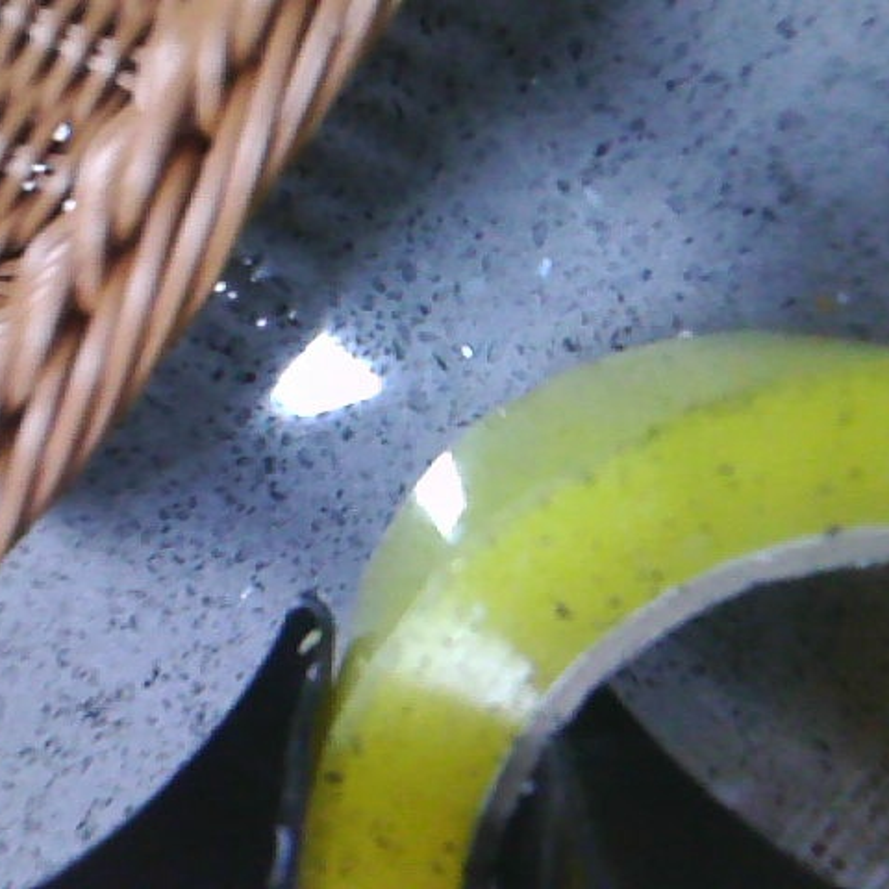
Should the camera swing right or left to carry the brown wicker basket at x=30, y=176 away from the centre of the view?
right
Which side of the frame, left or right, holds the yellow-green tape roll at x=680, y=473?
right
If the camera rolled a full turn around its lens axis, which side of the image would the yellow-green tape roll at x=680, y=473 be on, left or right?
right
